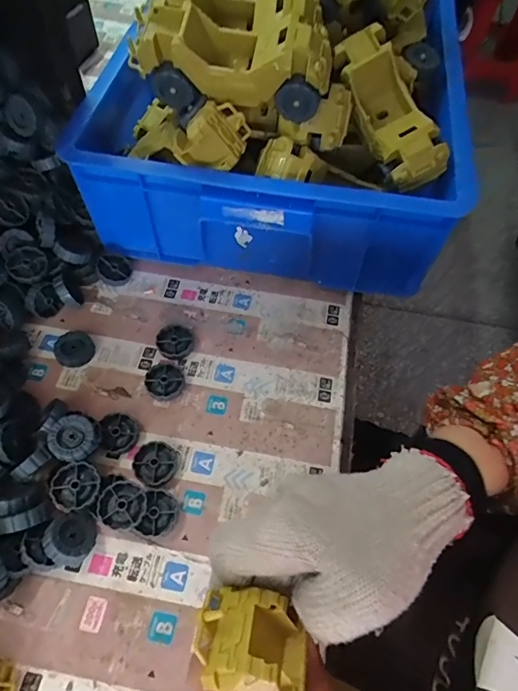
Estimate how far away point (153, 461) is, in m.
0.393
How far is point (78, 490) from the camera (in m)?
0.367
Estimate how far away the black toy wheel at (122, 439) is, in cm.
41.0
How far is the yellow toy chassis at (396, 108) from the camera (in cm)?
40.6
